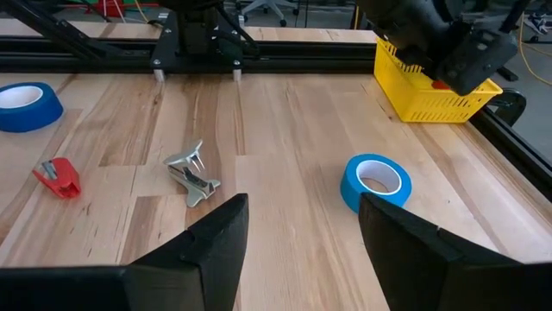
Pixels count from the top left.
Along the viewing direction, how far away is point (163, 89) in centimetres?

I'd estimate 37.2 centimetres.

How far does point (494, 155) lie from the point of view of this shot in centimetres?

I'd say 33.0 centimetres.

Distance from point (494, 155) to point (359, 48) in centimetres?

About 25.7 centimetres.

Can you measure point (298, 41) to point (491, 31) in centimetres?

The distance is about 29.0 centimetres.

